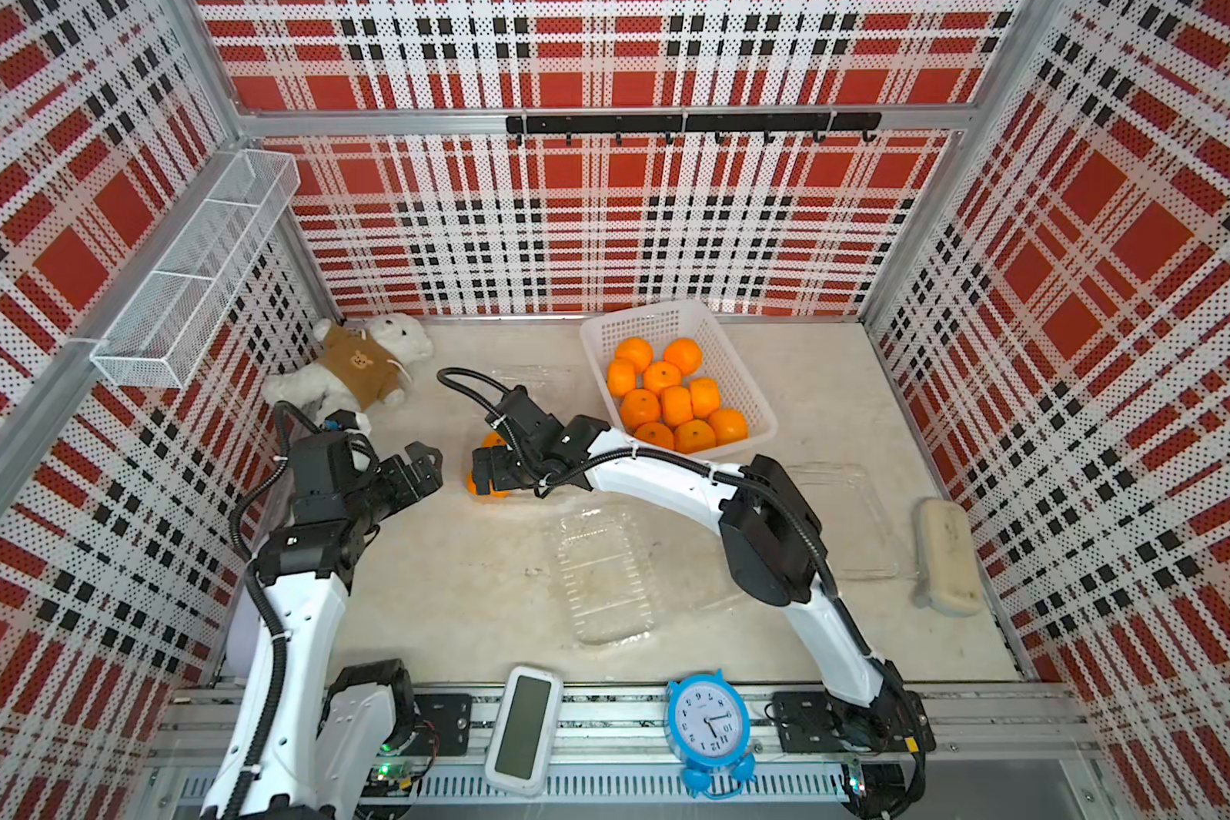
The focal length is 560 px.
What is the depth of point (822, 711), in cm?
75.3
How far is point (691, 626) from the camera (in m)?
0.84
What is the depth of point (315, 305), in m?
1.19
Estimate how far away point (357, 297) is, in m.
1.23
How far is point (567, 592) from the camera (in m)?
0.86
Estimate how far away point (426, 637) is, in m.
0.83
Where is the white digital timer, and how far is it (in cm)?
(529, 708), 72.3 cm
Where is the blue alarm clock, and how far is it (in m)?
(709, 718), 0.726 m
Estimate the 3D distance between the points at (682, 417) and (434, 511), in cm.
46.2
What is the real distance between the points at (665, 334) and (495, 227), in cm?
40.1
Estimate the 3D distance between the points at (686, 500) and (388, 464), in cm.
36.6
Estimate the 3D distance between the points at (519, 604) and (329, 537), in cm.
39.8
